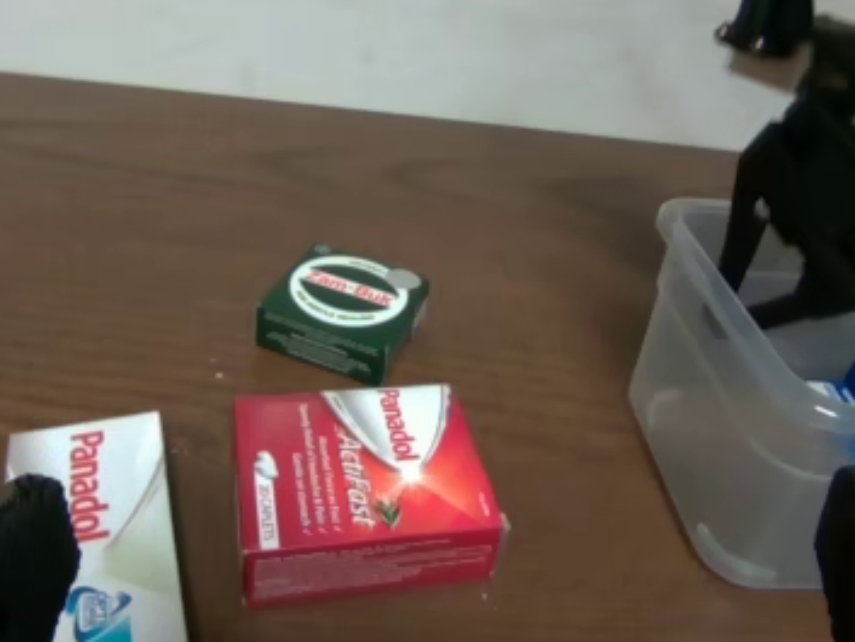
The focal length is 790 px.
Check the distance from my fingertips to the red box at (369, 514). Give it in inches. 7.0 inches
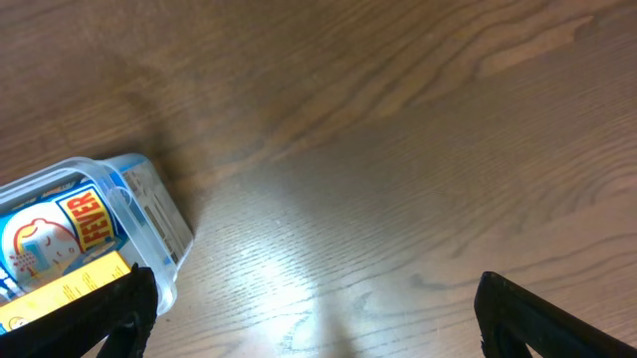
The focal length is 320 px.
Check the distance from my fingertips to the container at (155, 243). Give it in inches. 8.3 inches
